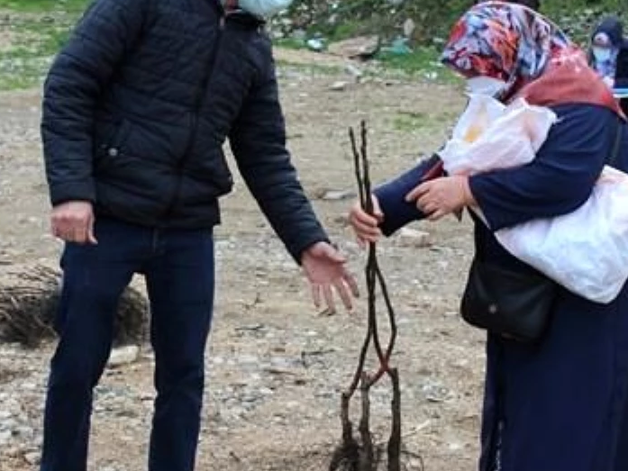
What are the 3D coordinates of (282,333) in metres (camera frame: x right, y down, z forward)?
(-0.14, 0.42, 5.76)

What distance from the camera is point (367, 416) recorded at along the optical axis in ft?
11.0

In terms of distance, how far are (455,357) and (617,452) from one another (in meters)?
2.02

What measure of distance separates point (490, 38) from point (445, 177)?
13.9 inches

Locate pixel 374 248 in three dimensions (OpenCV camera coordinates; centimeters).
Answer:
(15, 3, 330)

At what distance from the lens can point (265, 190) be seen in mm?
3519

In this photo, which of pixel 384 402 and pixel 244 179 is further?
pixel 384 402

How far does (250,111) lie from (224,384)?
1826 millimetres

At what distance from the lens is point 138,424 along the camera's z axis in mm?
4524

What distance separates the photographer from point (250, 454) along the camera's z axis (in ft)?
14.1

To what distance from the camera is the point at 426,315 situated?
623cm

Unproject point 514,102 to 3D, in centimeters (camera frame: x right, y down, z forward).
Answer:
(48, -32, 316)

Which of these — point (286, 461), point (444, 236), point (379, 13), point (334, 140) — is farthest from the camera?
point (379, 13)

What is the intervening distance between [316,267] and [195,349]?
390 mm

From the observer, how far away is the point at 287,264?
23.4 feet

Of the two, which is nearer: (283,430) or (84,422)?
(84,422)

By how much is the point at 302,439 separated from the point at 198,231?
136 centimetres

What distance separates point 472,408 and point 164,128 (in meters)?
2.11

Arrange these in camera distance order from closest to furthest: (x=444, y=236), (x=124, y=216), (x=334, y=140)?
(x=124, y=216) < (x=444, y=236) < (x=334, y=140)

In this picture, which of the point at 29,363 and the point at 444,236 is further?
the point at 444,236

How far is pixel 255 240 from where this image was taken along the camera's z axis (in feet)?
25.3

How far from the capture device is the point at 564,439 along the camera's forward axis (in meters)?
3.25

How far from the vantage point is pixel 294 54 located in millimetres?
17905
